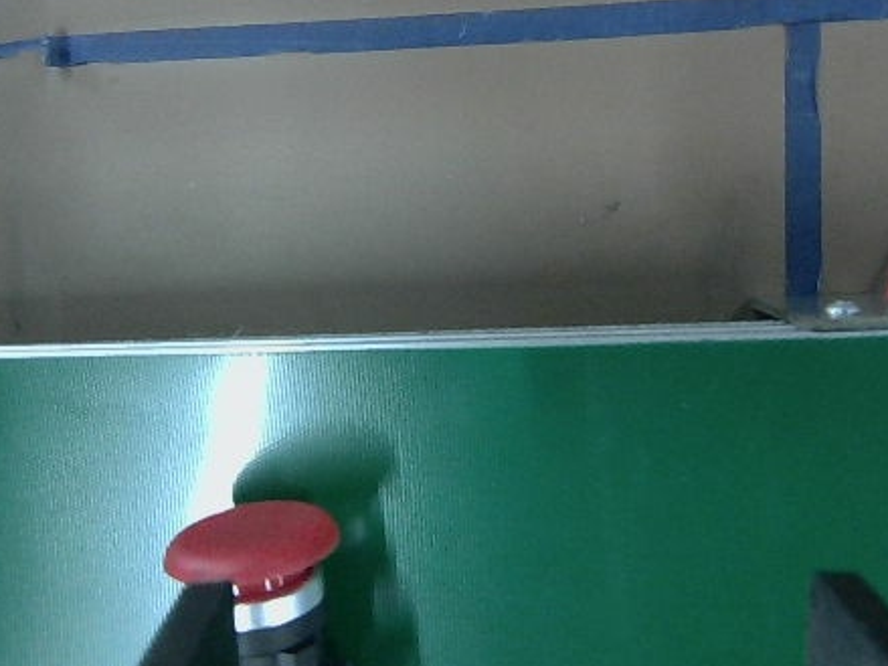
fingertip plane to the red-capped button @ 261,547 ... 5.7cm
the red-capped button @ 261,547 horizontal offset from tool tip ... left by 5.5cm
